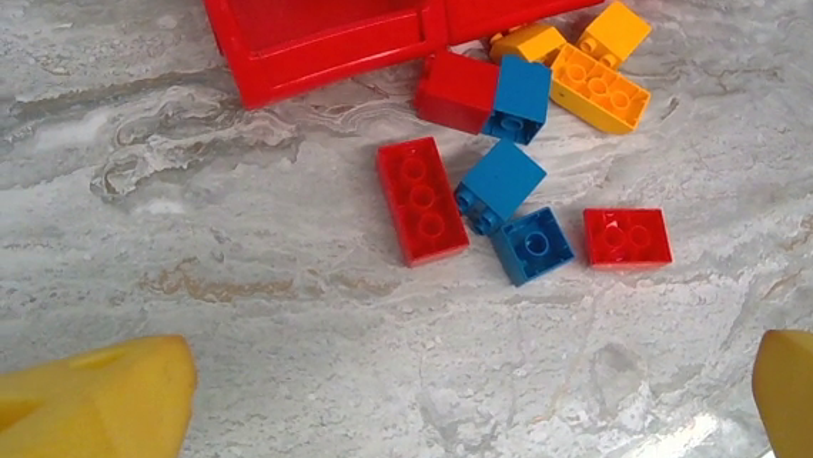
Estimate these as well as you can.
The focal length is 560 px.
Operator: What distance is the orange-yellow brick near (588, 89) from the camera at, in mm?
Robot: 349 mm
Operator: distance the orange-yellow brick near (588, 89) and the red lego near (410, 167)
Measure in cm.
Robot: 12.6 cm
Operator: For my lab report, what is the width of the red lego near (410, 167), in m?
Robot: 0.034 m
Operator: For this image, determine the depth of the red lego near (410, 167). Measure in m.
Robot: 0.303 m
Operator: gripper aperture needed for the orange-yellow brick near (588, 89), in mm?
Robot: 36 mm
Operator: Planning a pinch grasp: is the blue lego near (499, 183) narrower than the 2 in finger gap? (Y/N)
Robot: Y
